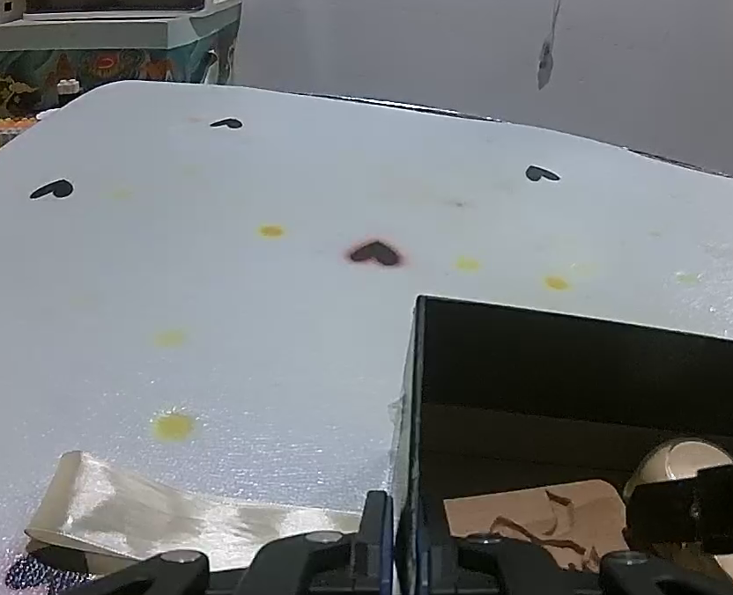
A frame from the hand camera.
Q1. which is nearer, point (25, 540) or point (322, 292)
A1. Point (25, 540) is nearer the lens.

Q2. Please report the distance between the lens and point (425, 393).
A2. Point (425, 393) sits about 21.4 cm away.

Q3. Compare point (144, 425) with point (369, 83): which one is closer to the camera?
A3. Should be point (144, 425).

Q4. In this picture, how far from the camera is point (715, 273)?
A4. 38.4 cm, roughly.

Q5. If I drew a straight line from point (322, 292) to point (425, 393), how long would it be?
A5. Best guess: 11.1 cm.

Q6. I want to know how far point (58, 224) is from the camera.
A6. About 34.4 cm.

